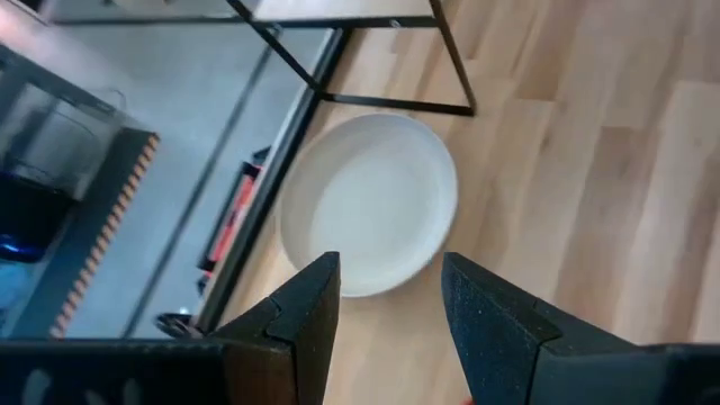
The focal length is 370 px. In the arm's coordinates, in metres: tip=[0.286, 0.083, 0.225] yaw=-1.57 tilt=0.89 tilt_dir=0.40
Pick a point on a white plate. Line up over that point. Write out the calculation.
White plate: at (370, 203)
Going straight down, the gripper lands at: (499, 338)
Gap right in the image ~ -0.111 m
Gap up in the image ~ 0.144 m
Image right, in the arm's axes = (cos(yaw), sin(yaw)) = (cos(-1.57), sin(-1.57)) = (0.001, -1.000)
Image up, in the arm's axes = (-sin(yaw), cos(yaw)) = (1.000, 0.001)
Move = gap right * image right + gap up * image up = -0.111 * (0.001, -1.000) + 0.144 * (1.000, 0.001) = (0.144, 0.111) m
New position = tip + move = (0.286, 0.083) + (0.144, 0.111) = (0.430, 0.194) m
Distance to move = sqrt(0.144**2 + 0.111**2) = 0.182 m
Already lined up (within 0.02 m)? 0.182 >= 0.02, so no
